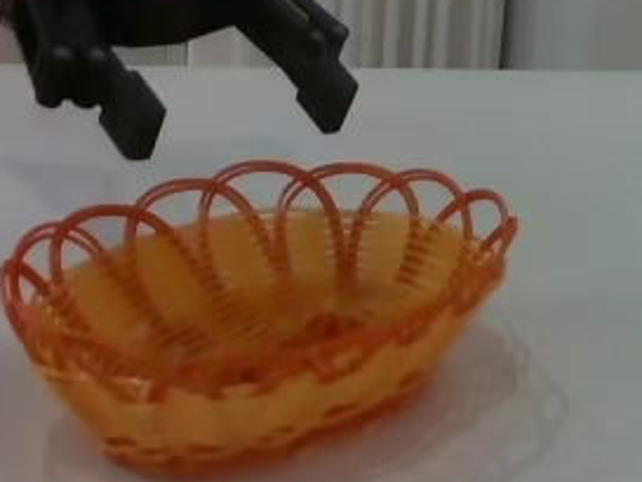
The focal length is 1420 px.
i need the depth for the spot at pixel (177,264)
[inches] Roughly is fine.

19 inches

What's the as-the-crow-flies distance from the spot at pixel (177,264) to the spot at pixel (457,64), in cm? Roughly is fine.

146 centimetres

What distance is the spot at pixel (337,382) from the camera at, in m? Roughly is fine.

0.39 metres

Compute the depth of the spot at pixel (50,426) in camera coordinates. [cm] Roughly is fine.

42 centimetres

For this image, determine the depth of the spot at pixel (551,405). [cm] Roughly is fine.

44 centimetres

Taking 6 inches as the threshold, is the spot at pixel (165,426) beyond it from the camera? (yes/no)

yes

